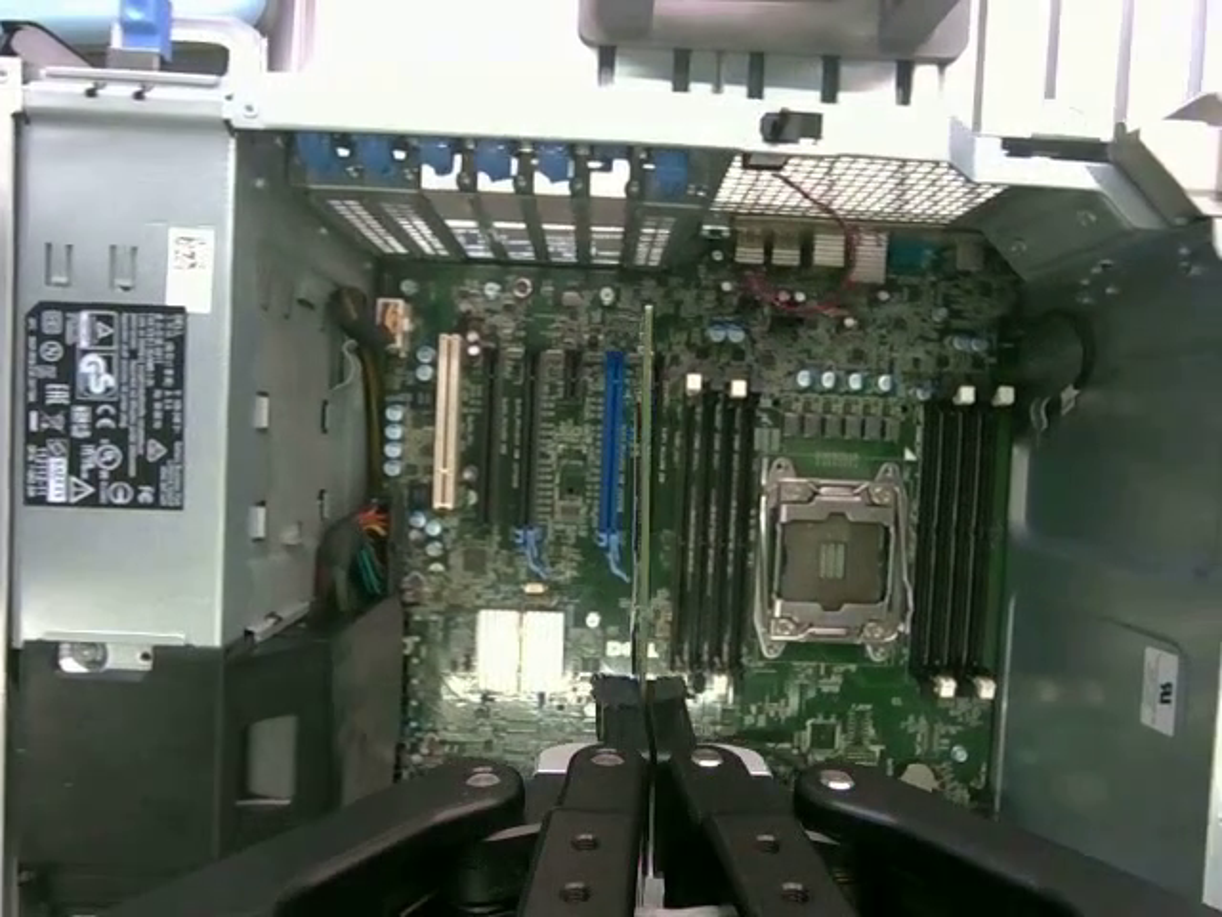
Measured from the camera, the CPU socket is 388 mm away.
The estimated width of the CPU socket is 77 mm.
